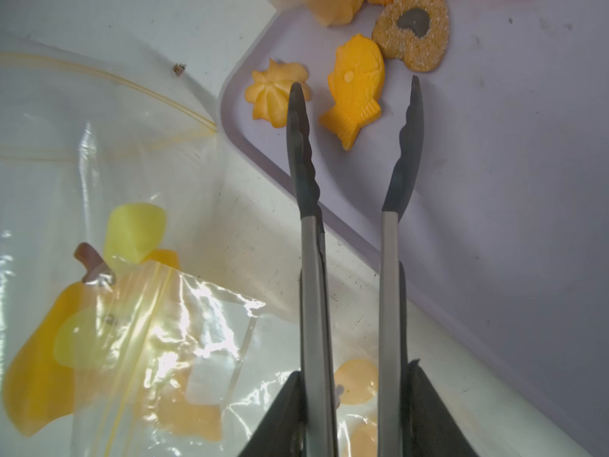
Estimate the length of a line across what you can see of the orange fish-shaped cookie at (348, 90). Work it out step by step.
Actual size ≈ 3.3 cm
Edge pixels: (329, 87), (379, 97)
Apparent size = √((379 - 329)² + (97 - 87)²) = 51 px
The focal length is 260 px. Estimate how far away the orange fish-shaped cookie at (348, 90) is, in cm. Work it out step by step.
Depth = focal length × actual size / apparent size = 260 × 3.3 / 51 = 16.8 cm
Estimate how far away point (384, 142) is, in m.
0.168
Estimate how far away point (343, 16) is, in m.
0.169
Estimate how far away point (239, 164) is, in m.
0.177
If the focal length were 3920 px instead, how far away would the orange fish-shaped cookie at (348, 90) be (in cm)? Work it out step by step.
Depth = focal length × actual size / apparent size = 3920 × 3.3 / 51 = 253.6 cm
